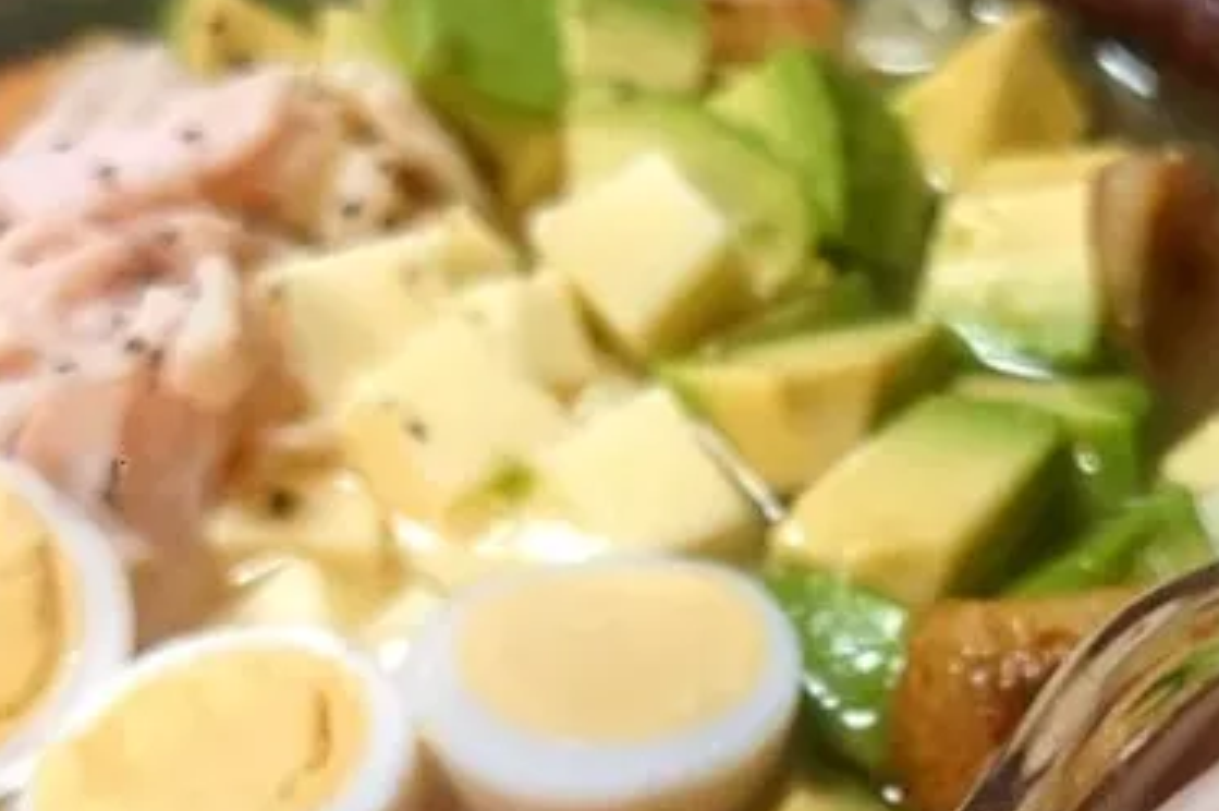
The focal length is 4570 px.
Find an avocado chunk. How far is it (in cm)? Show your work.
Location: (929, 498)
Opposite edges: (785, 557), (1060, 443)
Size in the image = sqrt((1060 - 785)^2 + (557 - 443)^2) = 298 px
Physical size ≈ 1.7 cm
Depth = focal length * physical size / size in the image = 4570 * 1.7 / 298 = 26.1 cm
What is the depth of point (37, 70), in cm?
28.4
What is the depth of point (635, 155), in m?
0.281
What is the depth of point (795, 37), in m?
0.288
